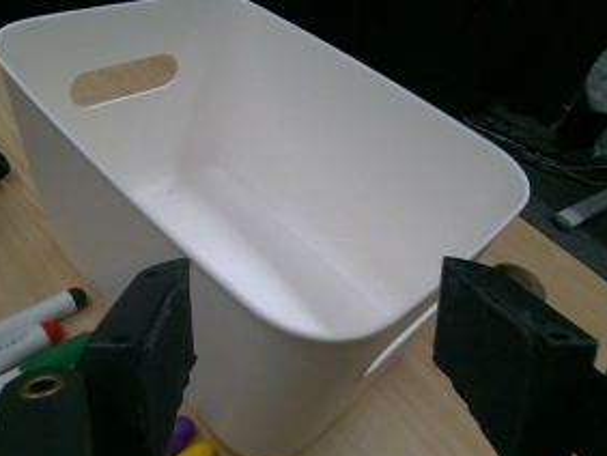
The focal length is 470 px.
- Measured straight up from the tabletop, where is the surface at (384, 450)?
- 0.0 centimeters.
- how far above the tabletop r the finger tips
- 18.7 centimeters.
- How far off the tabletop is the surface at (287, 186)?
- 3.3 centimeters.
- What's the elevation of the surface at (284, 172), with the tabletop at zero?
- 4.2 centimeters.
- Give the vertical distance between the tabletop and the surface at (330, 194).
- 5.3 centimeters.
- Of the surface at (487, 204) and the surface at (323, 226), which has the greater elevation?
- The surface at (487, 204).
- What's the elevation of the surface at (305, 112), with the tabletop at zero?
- 9.9 centimeters.
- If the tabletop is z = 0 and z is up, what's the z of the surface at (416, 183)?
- 10.2 centimeters.
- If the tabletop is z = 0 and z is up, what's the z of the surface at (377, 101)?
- 13.4 centimeters.
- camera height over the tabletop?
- 27.2 centimeters.
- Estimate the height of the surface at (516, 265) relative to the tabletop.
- 0.0 centimeters.
